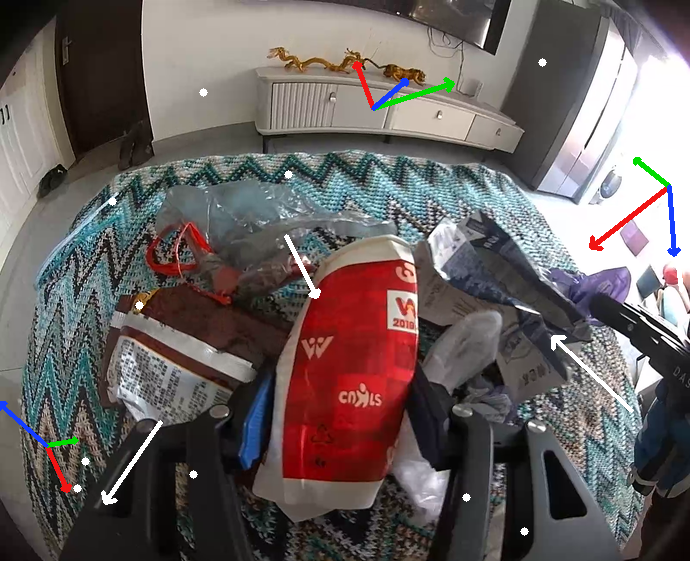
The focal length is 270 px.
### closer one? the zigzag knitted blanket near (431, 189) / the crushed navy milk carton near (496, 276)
the crushed navy milk carton

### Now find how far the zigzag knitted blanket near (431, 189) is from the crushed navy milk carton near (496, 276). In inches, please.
6.1 inches

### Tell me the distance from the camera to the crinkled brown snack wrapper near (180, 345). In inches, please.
4.3 inches

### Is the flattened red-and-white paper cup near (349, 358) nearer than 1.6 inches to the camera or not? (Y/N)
N

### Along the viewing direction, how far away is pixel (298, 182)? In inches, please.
9.2 inches

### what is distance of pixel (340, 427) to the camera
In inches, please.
3.2 inches

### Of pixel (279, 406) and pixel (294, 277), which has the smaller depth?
pixel (279, 406)

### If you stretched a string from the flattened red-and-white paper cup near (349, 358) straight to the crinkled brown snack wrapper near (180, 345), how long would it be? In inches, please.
3.3 inches

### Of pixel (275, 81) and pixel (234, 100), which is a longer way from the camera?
pixel (234, 100)

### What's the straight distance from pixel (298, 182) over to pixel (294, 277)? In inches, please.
4.9 inches

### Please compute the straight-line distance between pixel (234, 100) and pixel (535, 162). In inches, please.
79.2 inches

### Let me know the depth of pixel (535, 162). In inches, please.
57.0 inches

